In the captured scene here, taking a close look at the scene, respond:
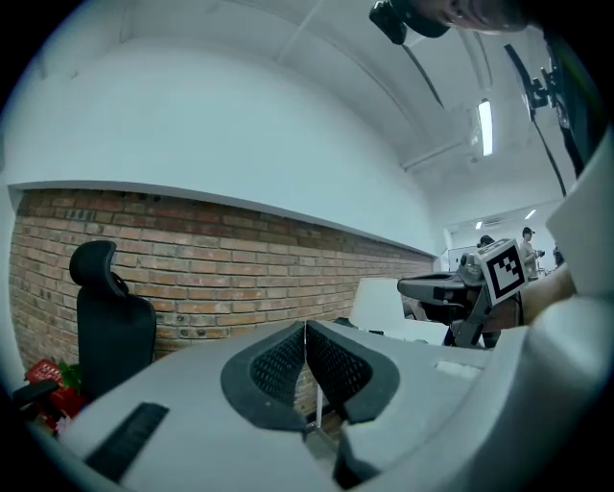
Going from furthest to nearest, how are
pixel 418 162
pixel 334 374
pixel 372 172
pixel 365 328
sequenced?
pixel 418 162
pixel 372 172
pixel 365 328
pixel 334 374

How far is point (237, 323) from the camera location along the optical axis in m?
0.602

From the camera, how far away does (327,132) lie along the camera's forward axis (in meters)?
0.977

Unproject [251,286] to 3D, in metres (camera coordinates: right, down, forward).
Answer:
(-0.263, 0.188, 0.669)

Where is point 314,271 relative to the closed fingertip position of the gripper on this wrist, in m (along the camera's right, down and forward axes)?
(0.041, 0.091, 0.775)

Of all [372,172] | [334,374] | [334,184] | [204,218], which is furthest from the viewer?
[372,172]

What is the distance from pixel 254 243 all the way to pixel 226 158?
42.3 cm

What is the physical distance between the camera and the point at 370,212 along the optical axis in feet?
3.623

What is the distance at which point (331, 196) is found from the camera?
86.2 cm

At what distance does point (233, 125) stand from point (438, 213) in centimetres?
433.3

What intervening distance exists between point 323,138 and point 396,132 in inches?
69.59

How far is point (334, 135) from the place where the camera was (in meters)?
1.016

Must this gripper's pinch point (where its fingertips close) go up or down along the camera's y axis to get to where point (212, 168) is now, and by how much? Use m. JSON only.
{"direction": "up", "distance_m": 0.383}

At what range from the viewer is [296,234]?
2.796ft

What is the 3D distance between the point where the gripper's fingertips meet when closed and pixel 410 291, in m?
0.161

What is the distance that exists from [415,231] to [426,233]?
690 millimetres

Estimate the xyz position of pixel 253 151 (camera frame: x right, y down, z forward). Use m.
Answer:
(-0.256, -0.472, 0.613)

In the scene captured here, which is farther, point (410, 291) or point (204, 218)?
point (204, 218)

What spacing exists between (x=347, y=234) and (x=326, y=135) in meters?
0.794

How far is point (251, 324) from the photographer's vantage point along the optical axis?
636 mm

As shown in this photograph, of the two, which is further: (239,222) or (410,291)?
(239,222)

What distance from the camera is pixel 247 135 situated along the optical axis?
0.604 meters

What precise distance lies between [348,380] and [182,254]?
2.371 feet

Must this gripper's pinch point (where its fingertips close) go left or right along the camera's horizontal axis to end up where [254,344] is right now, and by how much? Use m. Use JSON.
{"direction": "left", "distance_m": 0.037}

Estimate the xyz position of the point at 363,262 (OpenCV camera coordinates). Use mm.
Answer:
(476, 124, 1168)

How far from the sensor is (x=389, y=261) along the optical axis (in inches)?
56.63

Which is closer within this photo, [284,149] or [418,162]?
[284,149]
